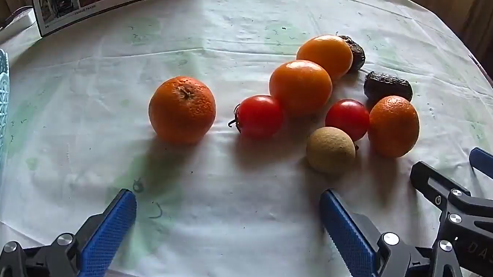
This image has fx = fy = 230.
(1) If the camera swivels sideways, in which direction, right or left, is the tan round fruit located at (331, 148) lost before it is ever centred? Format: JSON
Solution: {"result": "left"}
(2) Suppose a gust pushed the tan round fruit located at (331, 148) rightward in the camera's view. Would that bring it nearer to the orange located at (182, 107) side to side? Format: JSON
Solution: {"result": "no"}
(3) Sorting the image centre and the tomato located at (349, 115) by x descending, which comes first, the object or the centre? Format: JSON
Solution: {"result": "the object"}
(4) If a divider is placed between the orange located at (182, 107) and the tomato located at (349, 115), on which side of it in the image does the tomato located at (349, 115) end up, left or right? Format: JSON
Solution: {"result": "right"}
